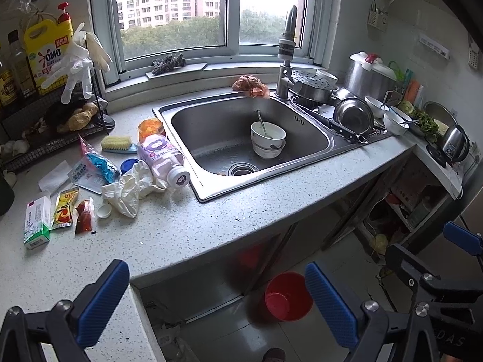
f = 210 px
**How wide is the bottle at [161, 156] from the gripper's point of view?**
That'd be about 2.5 inches.

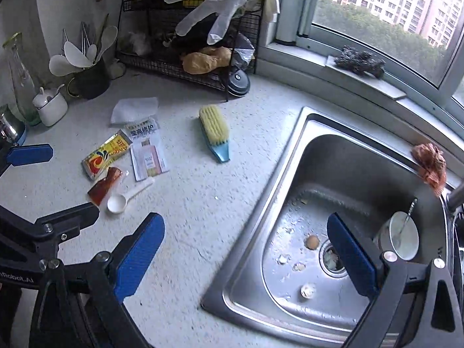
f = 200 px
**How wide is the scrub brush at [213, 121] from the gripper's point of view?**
That'd be about 1.6 inches.

